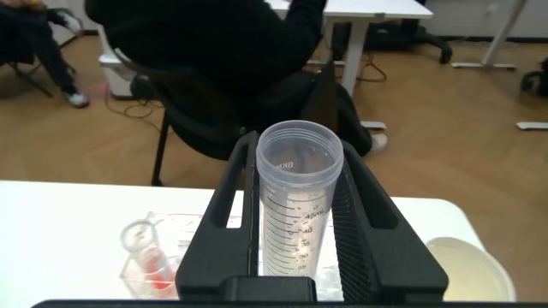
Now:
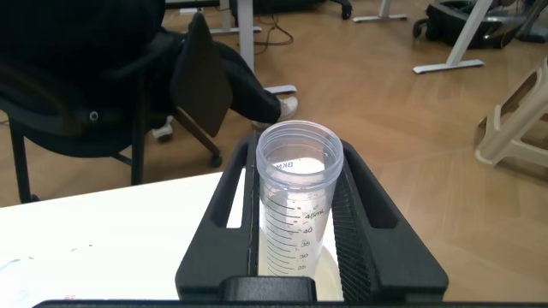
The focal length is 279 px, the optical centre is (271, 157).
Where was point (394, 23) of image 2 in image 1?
[499, 73]
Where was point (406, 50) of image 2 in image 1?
[510, 103]
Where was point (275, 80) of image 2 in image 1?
[366, 115]
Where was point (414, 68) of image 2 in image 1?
[519, 124]
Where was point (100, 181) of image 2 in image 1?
[206, 178]
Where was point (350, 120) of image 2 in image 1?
[438, 165]
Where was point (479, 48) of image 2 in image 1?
out of view
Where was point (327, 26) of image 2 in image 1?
[423, 68]
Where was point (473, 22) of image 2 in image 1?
out of view
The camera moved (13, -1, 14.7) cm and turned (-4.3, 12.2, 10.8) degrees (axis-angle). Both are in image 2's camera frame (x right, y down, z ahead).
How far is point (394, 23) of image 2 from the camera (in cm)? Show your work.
Same point in image 1: (499, 73)
Lens distortion: small
With the camera's turn undone = (499, 73) rotated by (4.3, -12.2, -10.8) degrees = (400, 30)
Parallax in y = 30 - 23 = 7 px, too small to triangulate
Depth: about 247.4 cm
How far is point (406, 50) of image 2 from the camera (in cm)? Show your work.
Same point in image 1: (510, 103)
Lens distortion: small
With the camera's turn undone = (510, 103) rotated by (4.3, -12.2, -10.8) degrees = (412, 56)
Parallax in x = 412 - 406 = 6 px, too small to triangulate
Depth: about 211.0 cm
